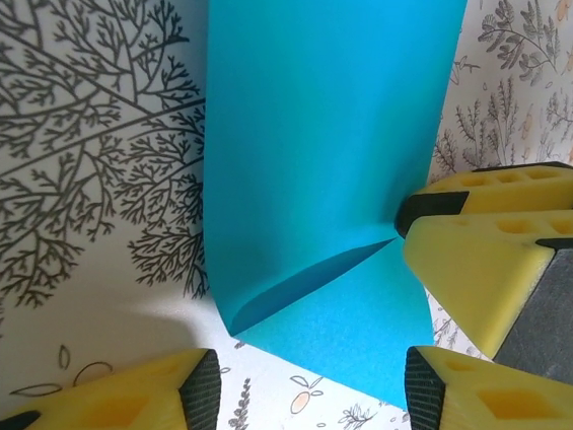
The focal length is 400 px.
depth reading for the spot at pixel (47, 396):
0.074 m
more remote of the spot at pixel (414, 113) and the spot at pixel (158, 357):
the spot at pixel (414, 113)
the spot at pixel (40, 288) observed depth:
0.069 m
